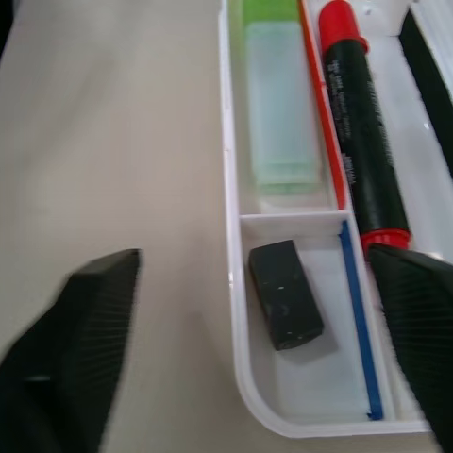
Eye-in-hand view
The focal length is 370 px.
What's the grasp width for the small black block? 1.7 centimeters
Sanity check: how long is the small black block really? 3.3 centimeters
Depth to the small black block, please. 11.7 centimeters
